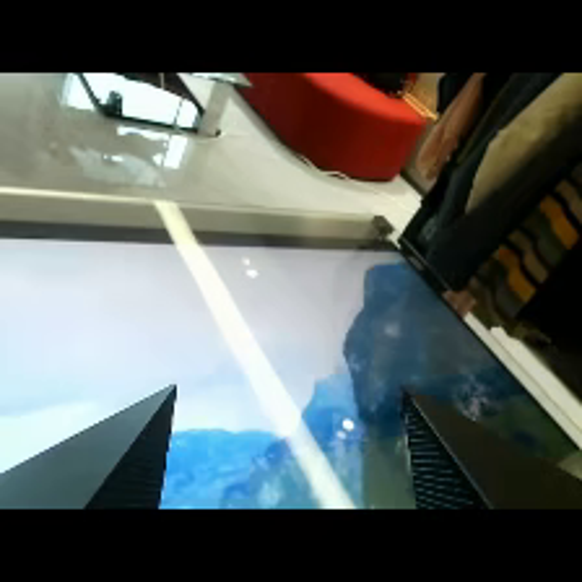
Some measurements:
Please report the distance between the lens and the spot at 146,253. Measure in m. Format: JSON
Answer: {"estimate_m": 0.961}
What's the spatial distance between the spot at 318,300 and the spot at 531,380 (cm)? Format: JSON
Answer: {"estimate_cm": 39.7}
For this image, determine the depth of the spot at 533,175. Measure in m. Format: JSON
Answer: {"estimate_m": 1.052}
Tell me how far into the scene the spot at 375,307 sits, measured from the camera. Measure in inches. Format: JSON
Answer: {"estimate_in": 42.5}
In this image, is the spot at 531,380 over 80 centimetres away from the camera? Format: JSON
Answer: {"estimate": true}
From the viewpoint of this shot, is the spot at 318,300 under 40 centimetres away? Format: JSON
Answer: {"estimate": false}
